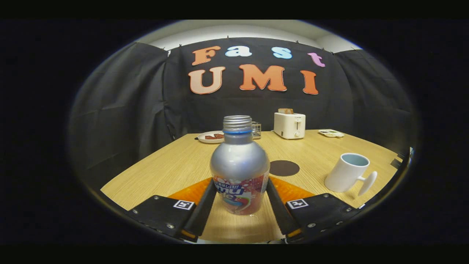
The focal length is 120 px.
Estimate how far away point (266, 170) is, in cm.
11.7
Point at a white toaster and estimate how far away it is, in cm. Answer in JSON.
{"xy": [289, 125], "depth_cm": 52.1}
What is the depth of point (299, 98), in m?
0.692
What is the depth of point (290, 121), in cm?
52.0
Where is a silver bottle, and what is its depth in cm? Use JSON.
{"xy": [240, 172], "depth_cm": 10.5}
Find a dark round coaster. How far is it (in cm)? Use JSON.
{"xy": [284, 168], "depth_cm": 27.0}
